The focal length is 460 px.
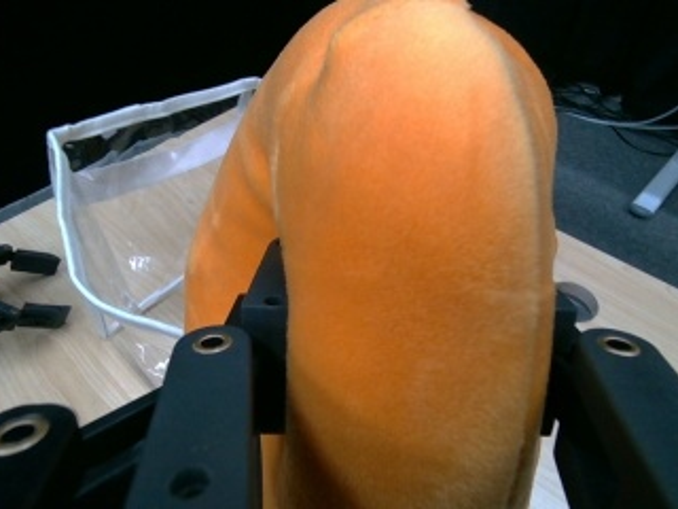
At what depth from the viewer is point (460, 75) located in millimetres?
64

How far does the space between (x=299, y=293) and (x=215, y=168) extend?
443 mm

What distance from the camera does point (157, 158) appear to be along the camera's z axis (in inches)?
15.24

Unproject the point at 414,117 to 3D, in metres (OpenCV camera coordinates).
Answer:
(0.010, -0.019, 0.063)

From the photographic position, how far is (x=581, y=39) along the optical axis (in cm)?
179.4

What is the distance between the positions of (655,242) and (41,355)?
1.516 meters

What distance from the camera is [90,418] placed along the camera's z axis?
1.258 ft

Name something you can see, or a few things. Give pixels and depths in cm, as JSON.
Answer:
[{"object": "bag", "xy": [130, 213], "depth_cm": 50.9}]

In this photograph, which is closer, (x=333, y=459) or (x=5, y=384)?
(x=333, y=459)

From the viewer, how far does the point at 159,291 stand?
1.516 ft

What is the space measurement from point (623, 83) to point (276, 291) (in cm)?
217.7

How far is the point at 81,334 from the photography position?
441 mm

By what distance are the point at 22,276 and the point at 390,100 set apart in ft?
1.809

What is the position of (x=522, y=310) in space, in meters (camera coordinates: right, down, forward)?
(0.026, 0.008, 0.065)

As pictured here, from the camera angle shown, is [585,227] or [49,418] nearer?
[49,418]

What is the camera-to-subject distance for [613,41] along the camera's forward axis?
1741 millimetres

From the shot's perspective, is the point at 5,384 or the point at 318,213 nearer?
the point at 318,213

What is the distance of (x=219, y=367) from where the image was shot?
0.069 meters
